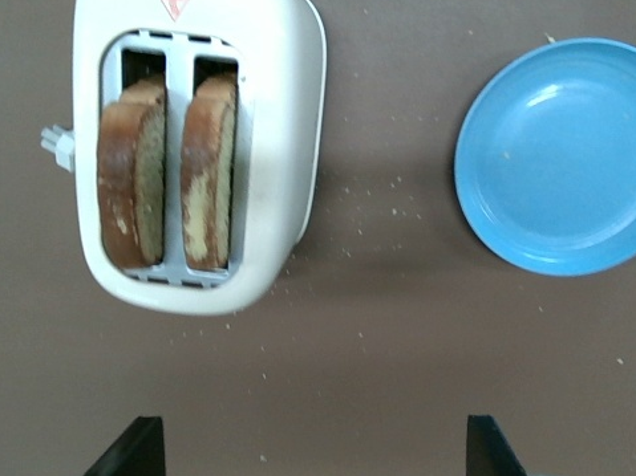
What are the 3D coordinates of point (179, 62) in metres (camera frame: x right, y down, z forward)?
(-0.078, -0.099, 0.293)

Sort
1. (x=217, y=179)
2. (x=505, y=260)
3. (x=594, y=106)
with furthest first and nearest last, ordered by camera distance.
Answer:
1. (x=505, y=260)
2. (x=594, y=106)
3. (x=217, y=179)

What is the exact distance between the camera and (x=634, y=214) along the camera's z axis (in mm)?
430

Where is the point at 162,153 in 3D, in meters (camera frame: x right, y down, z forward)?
(-0.091, -0.050, 0.310)

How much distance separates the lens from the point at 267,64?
285mm

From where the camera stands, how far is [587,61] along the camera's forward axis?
399 mm

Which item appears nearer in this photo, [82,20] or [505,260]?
[82,20]

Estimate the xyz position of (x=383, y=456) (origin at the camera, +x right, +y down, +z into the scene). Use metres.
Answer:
(0.069, 0.233, 0.543)

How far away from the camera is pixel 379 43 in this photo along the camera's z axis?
0.425m

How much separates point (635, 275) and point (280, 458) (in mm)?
403

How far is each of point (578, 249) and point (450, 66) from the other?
0.647 feet

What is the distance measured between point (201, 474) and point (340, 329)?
0.773 ft

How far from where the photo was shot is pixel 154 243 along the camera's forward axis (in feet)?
1.020

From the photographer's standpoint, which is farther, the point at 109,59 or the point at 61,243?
the point at 61,243

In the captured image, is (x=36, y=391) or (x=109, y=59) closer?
(x=109, y=59)

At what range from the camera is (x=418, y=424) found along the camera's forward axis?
0.528 metres

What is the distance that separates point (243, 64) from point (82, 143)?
107 mm

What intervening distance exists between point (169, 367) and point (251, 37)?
1.216 ft

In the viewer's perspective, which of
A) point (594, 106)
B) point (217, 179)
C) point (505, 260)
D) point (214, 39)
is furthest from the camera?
point (505, 260)

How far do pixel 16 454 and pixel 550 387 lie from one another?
577 millimetres

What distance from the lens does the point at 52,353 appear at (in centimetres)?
54.4

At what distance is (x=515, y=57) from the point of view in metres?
0.417

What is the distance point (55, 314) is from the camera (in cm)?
53.0
